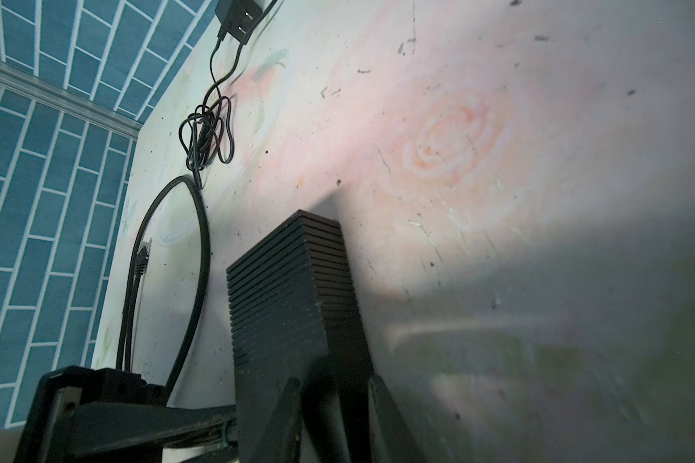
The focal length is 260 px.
- How far should you strafe to line up with the small black adapter, in centimeters?
- 8.4 centimetres left
- How far should I advance the hand so its fingertips are level with the small black adapter, in centimeters?
- 24.8 centimetres
- As the gripper's camera sees it, which way, up or down, to aim at the small black adapter?
- Up
